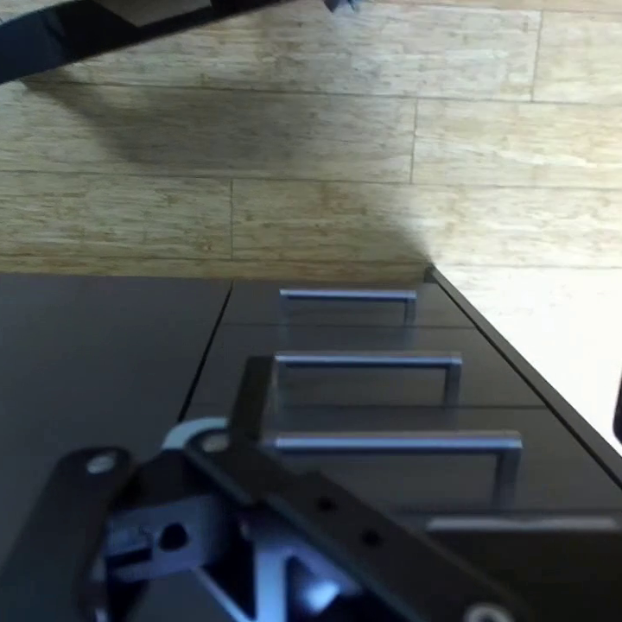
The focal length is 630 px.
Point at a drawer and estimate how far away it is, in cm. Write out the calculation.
Location: (264, 303)
Edge pixels: (229, 302), (456, 305)
Span in pixels = sqrt((456 - 229)^2 + (305 - 302)^2) = 227 px
Real span: about 31.7 cm
Distance from the camera = focal length * real span / span in pixels = 630 * 31.7 / 227 = 88.0 cm
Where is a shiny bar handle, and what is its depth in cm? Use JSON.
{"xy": [349, 359], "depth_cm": 59.0}
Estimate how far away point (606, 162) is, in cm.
107.9
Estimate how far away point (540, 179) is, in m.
1.082
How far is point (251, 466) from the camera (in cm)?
10.9
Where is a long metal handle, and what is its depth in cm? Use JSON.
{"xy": [403, 296], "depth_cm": 82.6}
